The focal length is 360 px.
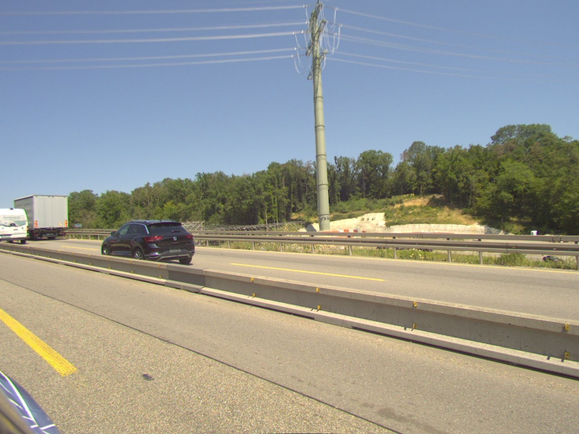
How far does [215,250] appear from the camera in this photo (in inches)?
440

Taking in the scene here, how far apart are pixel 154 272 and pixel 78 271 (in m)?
4.37

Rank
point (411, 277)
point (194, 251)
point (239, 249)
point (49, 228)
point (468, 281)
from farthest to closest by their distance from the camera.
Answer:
point (49, 228) > point (239, 249) > point (194, 251) > point (411, 277) > point (468, 281)

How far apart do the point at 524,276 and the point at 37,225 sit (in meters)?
34.4

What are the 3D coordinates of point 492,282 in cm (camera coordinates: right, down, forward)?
(445, 140, 773)

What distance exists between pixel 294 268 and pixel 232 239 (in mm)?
8954

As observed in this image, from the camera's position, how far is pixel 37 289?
854cm

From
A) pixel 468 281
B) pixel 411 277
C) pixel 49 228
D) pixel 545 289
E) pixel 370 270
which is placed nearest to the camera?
pixel 545 289

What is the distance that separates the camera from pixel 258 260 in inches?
534

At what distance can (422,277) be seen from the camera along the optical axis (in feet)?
28.1

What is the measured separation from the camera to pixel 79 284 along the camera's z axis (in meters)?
9.08

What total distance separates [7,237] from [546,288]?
30782 millimetres

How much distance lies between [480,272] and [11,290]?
37.5ft

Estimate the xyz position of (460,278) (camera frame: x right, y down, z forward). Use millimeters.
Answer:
(3985, 1393, 8224)

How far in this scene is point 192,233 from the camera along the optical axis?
10795 mm

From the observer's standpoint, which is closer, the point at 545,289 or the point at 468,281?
the point at 545,289

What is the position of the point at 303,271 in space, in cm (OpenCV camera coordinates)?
(42, 150, 1022)

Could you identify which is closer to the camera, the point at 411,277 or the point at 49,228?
the point at 411,277

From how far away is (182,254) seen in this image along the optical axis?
10.3m

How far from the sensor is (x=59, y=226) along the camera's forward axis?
3178 cm

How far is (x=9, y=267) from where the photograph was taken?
44.1ft

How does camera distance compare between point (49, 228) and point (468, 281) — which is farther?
point (49, 228)

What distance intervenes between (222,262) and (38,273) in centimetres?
559
